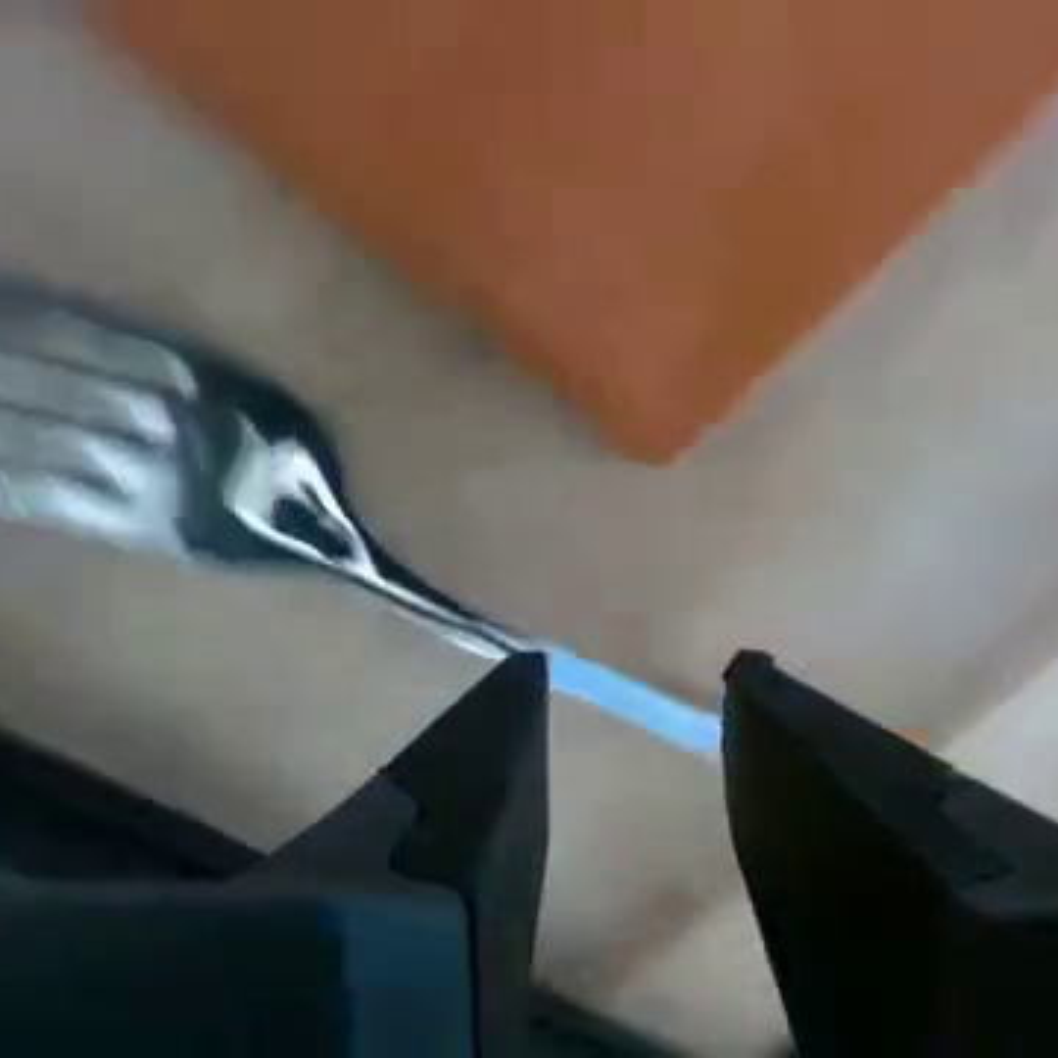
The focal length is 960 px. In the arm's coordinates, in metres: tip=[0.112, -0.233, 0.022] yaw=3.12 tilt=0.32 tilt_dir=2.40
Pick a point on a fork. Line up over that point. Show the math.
Fork: pixel (248, 504)
Going straight down, the gripper lands at: (578, 560)
Error right in the picture ~ -0.042 m
Error up in the picture ~ 0.016 m
Picture right, in the arm's axes = (cos(yaw), sin(yaw)) = (cos(3.12), sin(3.12)) = (-1.000, 0.022)
Picture up, in the arm's axes = (-sin(yaw), cos(yaw)) = (-0.022, -1.000)
Move = error right * picture right + error up * picture up = -0.042 * (-1.000, 0.022) + 0.016 * (-0.022, -1.000) = (0.042, -0.017) m
Goal = tip + move = (0.112, -0.233) + (0.042, -0.017) = (0.154, -0.250) m
Distance to move = sqrt(0.042**2 + (-0.017)**2) = 0.045 m
Lined up before moving (within 0.02 m)? 0.045 >= 0.02, so no
